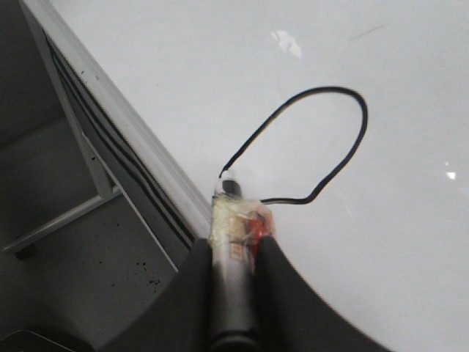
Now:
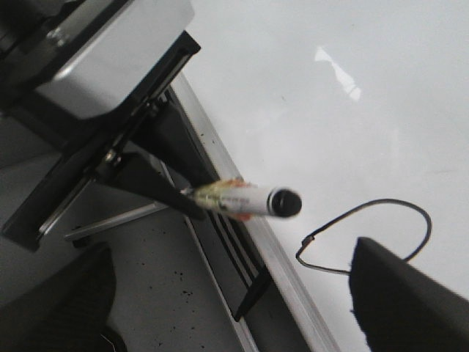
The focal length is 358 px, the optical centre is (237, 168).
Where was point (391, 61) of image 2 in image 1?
out of view
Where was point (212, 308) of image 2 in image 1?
hidden
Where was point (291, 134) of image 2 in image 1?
[183, 40]
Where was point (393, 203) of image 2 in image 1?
[316, 93]
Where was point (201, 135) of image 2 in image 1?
[81, 72]
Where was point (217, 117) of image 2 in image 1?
[95, 45]
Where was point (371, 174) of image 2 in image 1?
[284, 63]
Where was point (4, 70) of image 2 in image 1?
out of view
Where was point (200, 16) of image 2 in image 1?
out of view
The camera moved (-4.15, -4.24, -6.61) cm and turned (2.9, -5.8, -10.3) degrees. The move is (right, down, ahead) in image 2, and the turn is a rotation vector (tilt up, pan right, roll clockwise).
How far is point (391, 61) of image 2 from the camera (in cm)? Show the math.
Same point in image 1: out of view, so can't triangulate
Depth ~ 25.1 cm
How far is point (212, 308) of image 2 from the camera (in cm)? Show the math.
Same point in image 1: hidden, so can't triangulate
Depth ~ 111.6 cm
